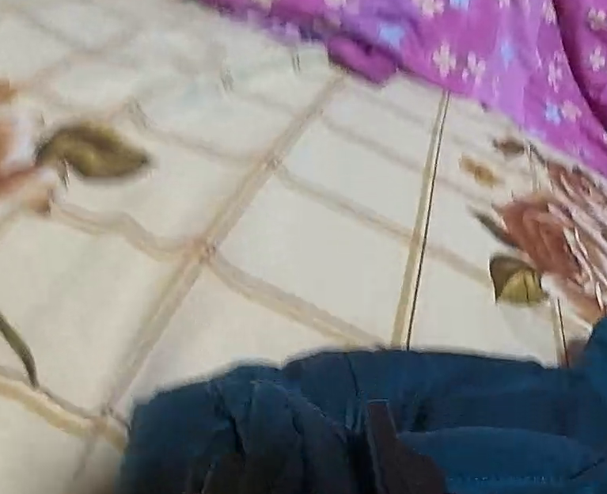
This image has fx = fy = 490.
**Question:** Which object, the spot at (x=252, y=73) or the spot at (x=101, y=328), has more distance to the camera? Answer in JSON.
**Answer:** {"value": "spot at (x=252, y=73)"}

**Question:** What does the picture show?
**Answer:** A dark teal fabric item lies on a cream cloth printed with roses and crossing lines, with a bright purple flowered cloth at the top right.

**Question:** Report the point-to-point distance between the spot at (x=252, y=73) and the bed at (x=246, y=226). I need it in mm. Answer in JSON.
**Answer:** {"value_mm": 205}

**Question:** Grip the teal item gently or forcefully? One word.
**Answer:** Gently

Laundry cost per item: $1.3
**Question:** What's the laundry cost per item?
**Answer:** $1.3 per item

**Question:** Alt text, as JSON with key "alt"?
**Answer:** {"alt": "Dark teal fabric item on a cream floral sheet, with a purple flowered cloth behind"}

